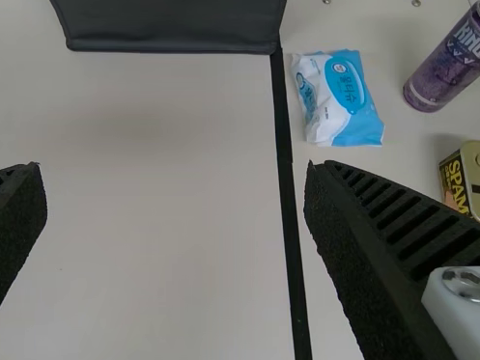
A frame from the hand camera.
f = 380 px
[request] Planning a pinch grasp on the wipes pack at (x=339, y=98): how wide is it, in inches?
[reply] 3.3 in.
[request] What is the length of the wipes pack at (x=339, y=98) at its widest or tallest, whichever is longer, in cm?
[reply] 12.0 cm.
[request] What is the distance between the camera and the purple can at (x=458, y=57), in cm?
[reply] 41.2 cm.
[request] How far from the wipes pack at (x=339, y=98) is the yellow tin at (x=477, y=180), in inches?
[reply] 6.8 in.
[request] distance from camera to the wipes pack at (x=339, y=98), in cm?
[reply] 44.3 cm.
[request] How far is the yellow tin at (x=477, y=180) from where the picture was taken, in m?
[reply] 0.416 m.
